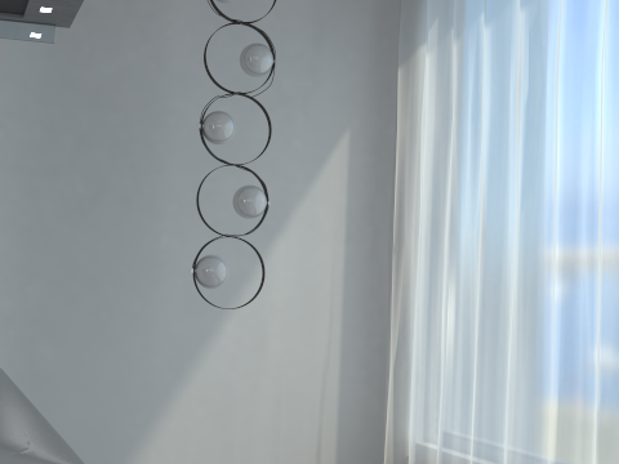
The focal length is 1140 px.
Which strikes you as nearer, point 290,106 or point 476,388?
point 476,388

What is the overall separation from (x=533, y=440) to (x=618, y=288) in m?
0.86

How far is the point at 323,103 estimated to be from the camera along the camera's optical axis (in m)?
6.24

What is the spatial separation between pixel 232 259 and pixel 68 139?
3.49ft

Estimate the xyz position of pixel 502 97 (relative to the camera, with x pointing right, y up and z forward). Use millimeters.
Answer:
(833, 587, 5067)

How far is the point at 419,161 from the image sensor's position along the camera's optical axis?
592cm

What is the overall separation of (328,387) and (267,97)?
1.59 metres

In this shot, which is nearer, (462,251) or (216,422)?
(462,251)

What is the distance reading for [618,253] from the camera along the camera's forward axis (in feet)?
13.6

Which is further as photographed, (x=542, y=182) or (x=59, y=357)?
(x=59, y=357)

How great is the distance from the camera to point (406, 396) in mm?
5886

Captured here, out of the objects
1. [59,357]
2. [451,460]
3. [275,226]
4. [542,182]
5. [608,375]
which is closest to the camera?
[608,375]

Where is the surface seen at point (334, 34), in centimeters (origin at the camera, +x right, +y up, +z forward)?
(13, 108, 628)

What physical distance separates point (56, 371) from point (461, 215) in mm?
2155

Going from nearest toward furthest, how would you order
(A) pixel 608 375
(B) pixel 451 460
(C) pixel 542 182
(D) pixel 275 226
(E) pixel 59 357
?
(A) pixel 608 375 < (C) pixel 542 182 < (B) pixel 451 460 < (E) pixel 59 357 < (D) pixel 275 226

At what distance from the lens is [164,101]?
596 centimetres

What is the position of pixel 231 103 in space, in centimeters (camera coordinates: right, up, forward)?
(-42, 68, 608)

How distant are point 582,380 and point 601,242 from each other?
542 mm

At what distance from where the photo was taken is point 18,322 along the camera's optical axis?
5663mm

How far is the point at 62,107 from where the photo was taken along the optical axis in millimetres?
5785

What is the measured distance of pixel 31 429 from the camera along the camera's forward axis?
199cm

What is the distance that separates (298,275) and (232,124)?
114cm

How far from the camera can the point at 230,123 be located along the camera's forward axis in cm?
531
